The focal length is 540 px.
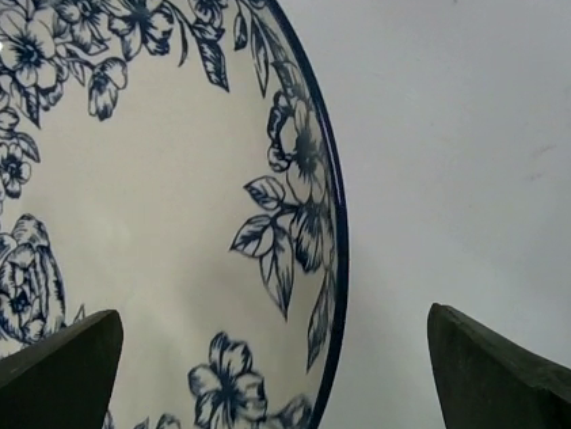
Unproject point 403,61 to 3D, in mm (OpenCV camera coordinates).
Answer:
(81, -104, 373)

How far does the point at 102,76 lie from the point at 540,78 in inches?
9.83

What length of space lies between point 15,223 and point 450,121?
25.4cm

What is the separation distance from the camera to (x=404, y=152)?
0.35m

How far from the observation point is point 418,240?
12.93 inches

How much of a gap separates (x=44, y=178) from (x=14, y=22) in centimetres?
6.0

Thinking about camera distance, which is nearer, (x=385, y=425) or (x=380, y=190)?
(x=385, y=425)

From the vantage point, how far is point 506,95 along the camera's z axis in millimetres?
327

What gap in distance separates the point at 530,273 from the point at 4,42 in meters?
0.27

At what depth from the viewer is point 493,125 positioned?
326 mm

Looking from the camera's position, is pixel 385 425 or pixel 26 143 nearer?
pixel 26 143

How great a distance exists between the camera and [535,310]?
10.97 inches

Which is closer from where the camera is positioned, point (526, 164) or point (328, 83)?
point (526, 164)

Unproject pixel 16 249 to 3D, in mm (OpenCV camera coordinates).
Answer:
(-116, 15, 232)

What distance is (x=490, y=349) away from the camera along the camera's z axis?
10.4 centimetres

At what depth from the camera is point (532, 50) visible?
0.33 meters

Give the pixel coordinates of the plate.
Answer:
(140, 232)

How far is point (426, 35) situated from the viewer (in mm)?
371
